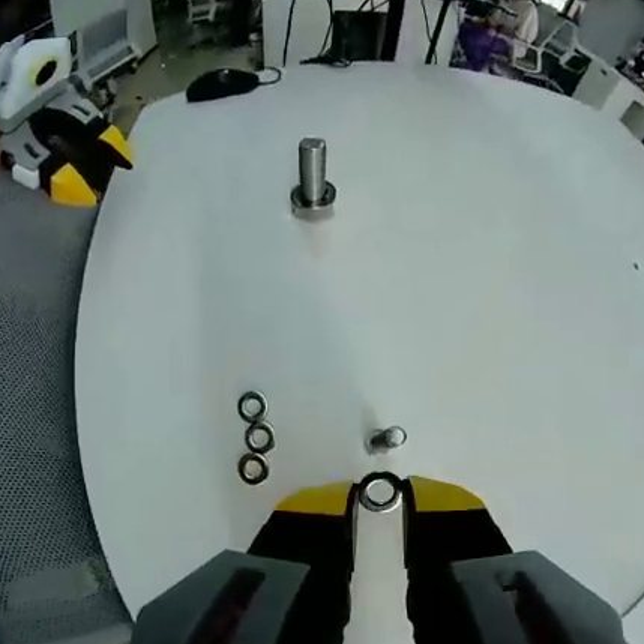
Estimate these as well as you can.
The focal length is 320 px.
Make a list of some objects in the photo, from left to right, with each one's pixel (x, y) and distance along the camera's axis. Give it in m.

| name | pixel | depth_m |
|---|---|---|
| large metal bolt | [314, 195] | 0.226 |
| small metal bolt | [389, 439] | 0.182 |

